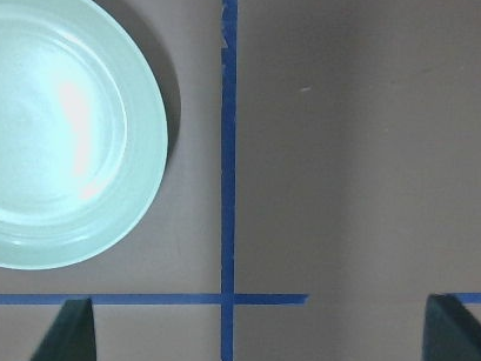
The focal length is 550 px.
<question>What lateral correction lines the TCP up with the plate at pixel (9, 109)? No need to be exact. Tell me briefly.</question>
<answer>Should be 6 in to the left.</answer>
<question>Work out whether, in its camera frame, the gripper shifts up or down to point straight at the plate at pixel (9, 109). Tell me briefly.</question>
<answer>Needs to go up.</answer>
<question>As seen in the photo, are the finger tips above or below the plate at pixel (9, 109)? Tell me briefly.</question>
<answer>In the photo, the finger tips are below the plate at pixel (9, 109).</answer>
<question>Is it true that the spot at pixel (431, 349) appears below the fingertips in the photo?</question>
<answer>Yes.</answer>
